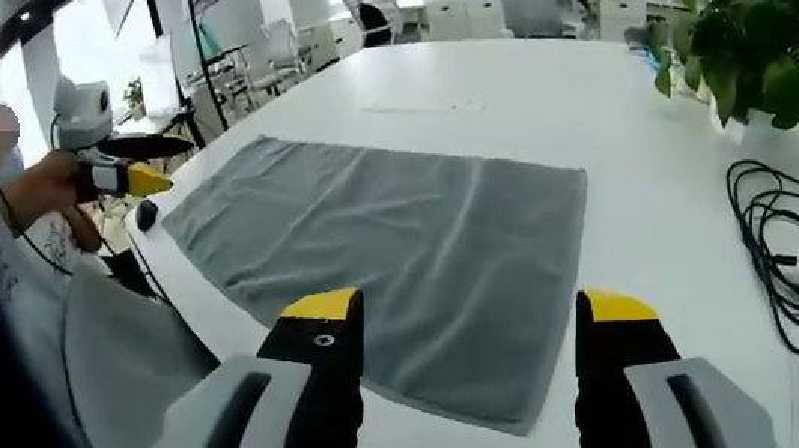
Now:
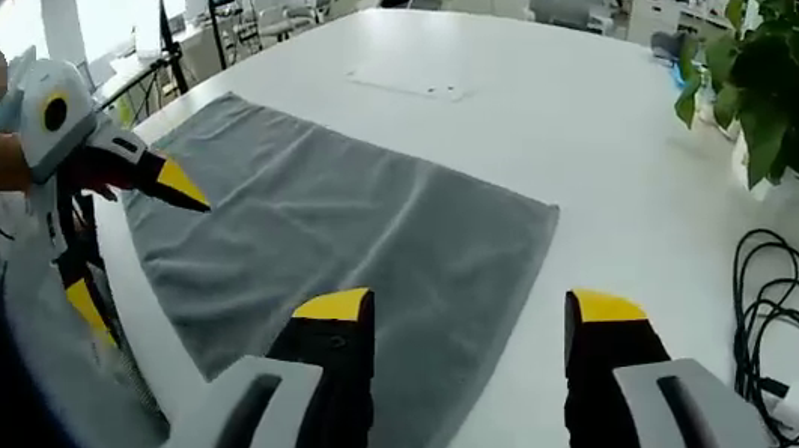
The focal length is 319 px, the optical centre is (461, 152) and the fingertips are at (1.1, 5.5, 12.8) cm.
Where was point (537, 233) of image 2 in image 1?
[573, 194]
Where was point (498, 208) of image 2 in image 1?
[540, 179]
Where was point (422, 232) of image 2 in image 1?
[492, 205]
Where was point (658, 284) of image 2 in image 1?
[674, 217]
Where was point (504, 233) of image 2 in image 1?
[550, 198]
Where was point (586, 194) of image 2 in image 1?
[601, 161]
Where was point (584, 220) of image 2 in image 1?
[607, 180]
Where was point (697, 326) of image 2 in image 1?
[712, 238]
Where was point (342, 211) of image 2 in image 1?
[420, 203]
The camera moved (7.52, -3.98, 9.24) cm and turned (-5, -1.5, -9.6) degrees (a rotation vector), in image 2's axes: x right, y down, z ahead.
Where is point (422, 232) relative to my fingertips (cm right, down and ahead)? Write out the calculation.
In image 1: (492, 205)
Lens distortion: small
Without the rotation = (492, 205) rotated by (5, 1.5, 9.6) degrees = (493, 182)
Shift in x = 493 - 422 = 71 px
Pixels from centre = 493 - 461 = 32 px
Depth = (focal length * move right - pixels from centre * move ahead) / shift = (319 * 7.52 - 32 * 9.24) / 71 = (2398.88 - 295.68) / 71 = 2103.2 / 71 = 29.6 cm
Right of the camera ~ -3.8 cm
Down from the camera ~ 7.7 cm
From the fingertips = (right, down, depth) - fingertips = (-3.8, 7.7, 29.6) - (1.1, 5.5, 12.8) = (-4.9, 2.2, 16.8) cm
Between the fingers? no
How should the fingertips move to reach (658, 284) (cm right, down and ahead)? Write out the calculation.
In image 1: (674, 217)
Lens distortion: too large to triangulate
Depth ~ 23.8 cm
Right of the camera ~ 18.4 cm
Down from the camera ~ 12.5 cm
From the fingertips = (right, down, depth) - fingertips = (18.4, 12.5, 23.8) - (1.1, 5.5, 12.8) = (17.3, 7.0, 11.0) cm
Between the fingers? no
